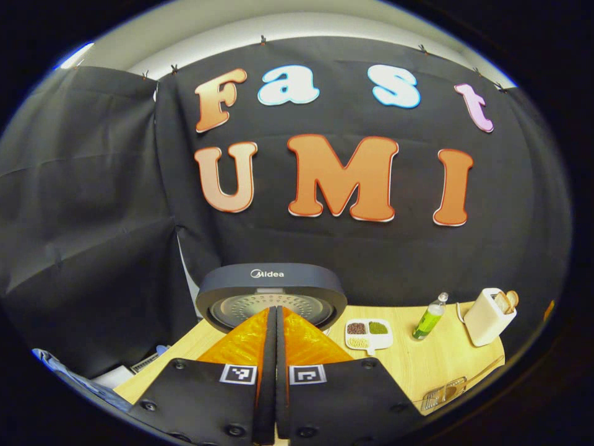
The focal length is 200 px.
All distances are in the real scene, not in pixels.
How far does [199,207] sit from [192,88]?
2.419 ft

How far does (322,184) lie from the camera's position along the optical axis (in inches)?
25.24

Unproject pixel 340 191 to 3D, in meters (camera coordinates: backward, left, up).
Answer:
(-0.630, -0.142, 0.115)

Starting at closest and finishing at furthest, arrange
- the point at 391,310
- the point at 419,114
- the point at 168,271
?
the point at 419,114 < the point at 391,310 < the point at 168,271

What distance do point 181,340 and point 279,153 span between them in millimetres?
820

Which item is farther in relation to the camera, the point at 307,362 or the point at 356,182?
the point at 356,182

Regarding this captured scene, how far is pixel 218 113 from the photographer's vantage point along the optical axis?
0.685 m

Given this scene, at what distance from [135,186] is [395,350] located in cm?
126.2

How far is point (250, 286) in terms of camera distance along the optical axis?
200 millimetres

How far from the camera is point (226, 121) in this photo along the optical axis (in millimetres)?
689

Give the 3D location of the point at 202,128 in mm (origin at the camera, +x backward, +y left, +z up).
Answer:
(-726, 414, 491)

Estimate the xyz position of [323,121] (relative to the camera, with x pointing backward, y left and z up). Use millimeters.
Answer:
(-586, -101, 390)

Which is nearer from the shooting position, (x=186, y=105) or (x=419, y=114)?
(x=419, y=114)

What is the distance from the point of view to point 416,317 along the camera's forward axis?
1.934 feet

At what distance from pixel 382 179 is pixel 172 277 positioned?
3.972 ft

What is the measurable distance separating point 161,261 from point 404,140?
126.5cm

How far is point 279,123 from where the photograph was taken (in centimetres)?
63.1

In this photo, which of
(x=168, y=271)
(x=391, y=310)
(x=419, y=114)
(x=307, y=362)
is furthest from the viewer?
(x=168, y=271)

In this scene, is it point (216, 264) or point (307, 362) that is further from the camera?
point (216, 264)

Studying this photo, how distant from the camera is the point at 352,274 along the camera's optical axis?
714 mm

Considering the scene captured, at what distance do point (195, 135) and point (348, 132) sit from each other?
0.675 metres

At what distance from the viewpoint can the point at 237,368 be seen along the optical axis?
6.2cm

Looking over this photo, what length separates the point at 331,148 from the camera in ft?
1.979
